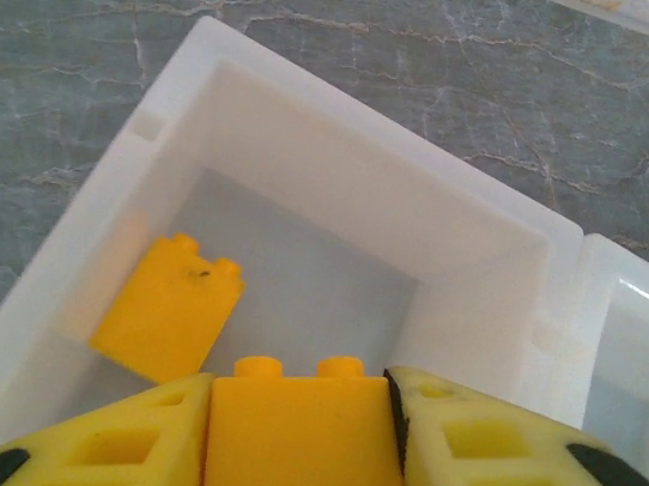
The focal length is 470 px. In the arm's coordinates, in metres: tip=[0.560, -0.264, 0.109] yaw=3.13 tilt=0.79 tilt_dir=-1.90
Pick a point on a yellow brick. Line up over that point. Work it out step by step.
Yellow brick: pixel (298, 453)
Spot straight below the gripper: (307, 394)
Error right in the image ≈ -0.006 m
Error up in the image ≈ -0.008 m
Image right, in the arm's axes = (cos(yaw), sin(yaw)) = (cos(3.13), sin(3.13)) = (-1.000, 0.012)
Image up, in the arm's axes = (-sin(yaw), cos(yaw)) = (-0.012, -1.000)
Move = error right * image right + error up * image up = -0.006 * (-1.000, 0.012) + (-0.008) * (-0.012, -1.000) = (0.006, 0.008) m
Goal = tip + move = (0.560, -0.264) + (0.006, 0.008) = (0.566, -0.256) m
Distance to move = sqrt(0.006^2 + 0.008^2) = 0.010 m
Already lined up (within 0.02 m)? 0.010 < 0.02, so yes
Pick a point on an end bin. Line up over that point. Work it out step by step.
End bin: pixel (320, 190)
Spot straight below the gripper: (307, 394)
Error right in the image ≈ 0.019 m
Error up in the image ≈ 0.061 m
Image right, in the arm's axes = (cos(yaw), sin(yaw)) = (cos(3.13), sin(3.13)) = (-1.000, 0.012)
Image up, in the arm's axes = (-sin(yaw), cos(yaw)) = (-0.012, -1.000)
Move = error right * image right + error up * image up = 0.019 * (-1.000, 0.012) + 0.061 * (-0.012, -1.000) = (-0.020, -0.061) m
Goal = tip + move = (0.560, -0.264) + (-0.020, -0.061) = (0.540, -0.325) m
Distance to move = sqrt((-0.020)^2 + (-0.061)^2) = 0.064 m
Already lined up (within 0.02 m)? 0.064 >= 0.02, so no
